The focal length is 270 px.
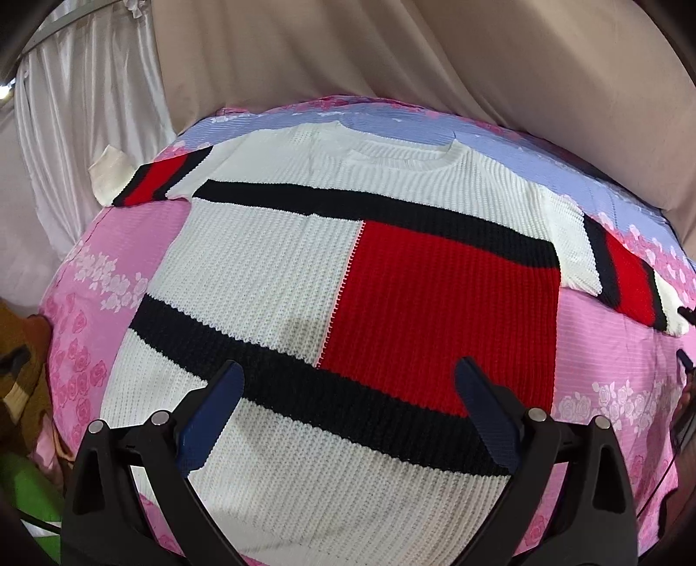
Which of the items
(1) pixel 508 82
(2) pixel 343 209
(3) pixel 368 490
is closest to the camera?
(3) pixel 368 490

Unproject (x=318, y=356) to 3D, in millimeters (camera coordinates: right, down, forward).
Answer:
(-24, 60, 216)

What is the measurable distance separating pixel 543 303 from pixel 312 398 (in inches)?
9.59

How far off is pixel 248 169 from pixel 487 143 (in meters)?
0.461

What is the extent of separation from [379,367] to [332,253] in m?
0.122

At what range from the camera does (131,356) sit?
0.206 meters

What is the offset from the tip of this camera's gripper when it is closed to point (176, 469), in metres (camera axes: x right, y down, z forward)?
(-0.043, 0.012, -0.085)

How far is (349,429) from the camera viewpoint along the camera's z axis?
184 mm

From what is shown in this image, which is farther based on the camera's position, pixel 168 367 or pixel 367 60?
pixel 367 60

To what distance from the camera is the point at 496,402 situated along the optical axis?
0.077m

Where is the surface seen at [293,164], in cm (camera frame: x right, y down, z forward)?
(-7.7, -17.2, 35.2)

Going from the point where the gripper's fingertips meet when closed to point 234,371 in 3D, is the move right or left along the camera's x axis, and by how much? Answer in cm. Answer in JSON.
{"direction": "left", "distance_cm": 4.7}

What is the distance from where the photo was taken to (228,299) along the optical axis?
245 millimetres

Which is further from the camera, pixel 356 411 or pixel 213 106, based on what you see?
pixel 213 106

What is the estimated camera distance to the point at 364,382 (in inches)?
8.02

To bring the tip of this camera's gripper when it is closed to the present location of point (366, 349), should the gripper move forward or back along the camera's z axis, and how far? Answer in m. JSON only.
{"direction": "forward", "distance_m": 0.086}

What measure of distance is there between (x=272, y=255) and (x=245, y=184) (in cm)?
14.0

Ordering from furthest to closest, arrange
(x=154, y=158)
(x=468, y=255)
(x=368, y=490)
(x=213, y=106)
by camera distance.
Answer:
1. (x=213, y=106)
2. (x=154, y=158)
3. (x=468, y=255)
4. (x=368, y=490)

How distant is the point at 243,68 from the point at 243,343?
69.7 centimetres

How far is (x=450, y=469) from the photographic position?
160mm

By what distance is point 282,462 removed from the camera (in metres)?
0.170

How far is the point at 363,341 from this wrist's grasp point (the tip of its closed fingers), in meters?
0.092

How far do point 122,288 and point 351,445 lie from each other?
345 millimetres

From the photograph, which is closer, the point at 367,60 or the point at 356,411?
the point at 356,411

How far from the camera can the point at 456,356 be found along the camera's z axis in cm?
20.9

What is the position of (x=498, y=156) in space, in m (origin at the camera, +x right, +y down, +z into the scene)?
(0.297, -0.253, 0.422)

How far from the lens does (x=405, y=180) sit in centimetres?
33.0
